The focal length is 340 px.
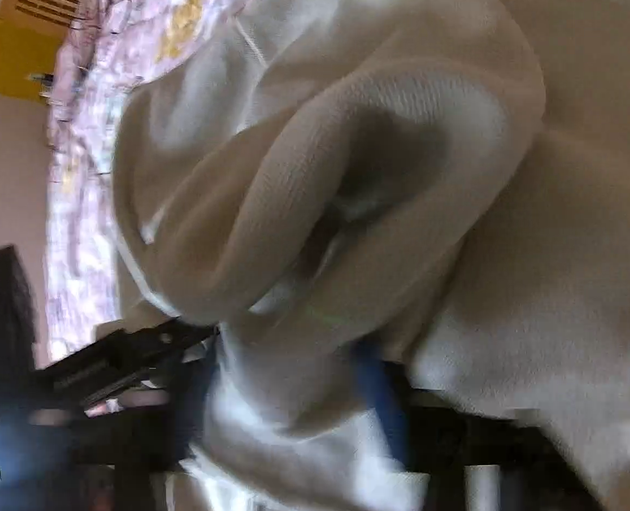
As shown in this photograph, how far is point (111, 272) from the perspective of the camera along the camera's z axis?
41.2cm

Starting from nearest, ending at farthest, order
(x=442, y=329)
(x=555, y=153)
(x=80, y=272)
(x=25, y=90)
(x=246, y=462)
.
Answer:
(x=555, y=153)
(x=442, y=329)
(x=246, y=462)
(x=80, y=272)
(x=25, y=90)

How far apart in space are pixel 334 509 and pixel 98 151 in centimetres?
66.4

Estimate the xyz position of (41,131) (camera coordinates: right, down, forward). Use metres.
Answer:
(-1.581, -0.731, 1.353)

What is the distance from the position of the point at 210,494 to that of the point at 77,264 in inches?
21.09

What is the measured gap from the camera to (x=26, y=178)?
128.3cm

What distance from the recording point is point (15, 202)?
1221 mm

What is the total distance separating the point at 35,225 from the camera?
1314mm

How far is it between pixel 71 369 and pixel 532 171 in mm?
233

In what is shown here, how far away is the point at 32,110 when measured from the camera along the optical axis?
4.242ft

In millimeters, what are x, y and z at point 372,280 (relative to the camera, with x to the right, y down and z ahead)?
(20, 9, 116)

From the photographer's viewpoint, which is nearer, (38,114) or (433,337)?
(433,337)

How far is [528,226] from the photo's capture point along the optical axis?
0.372 ft

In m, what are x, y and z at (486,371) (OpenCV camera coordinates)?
(0.073, 0.049, 0.121)

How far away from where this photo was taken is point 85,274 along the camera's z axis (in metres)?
0.51

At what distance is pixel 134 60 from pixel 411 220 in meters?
0.57

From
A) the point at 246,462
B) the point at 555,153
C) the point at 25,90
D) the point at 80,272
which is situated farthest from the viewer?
the point at 25,90

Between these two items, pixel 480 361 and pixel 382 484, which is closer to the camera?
pixel 480 361

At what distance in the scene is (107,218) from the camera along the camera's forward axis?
43.3 centimetres

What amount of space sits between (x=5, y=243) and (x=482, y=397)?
196.0cm

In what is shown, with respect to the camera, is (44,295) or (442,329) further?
(44,295)

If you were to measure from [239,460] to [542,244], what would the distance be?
0.24m

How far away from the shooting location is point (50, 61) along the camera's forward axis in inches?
42.08
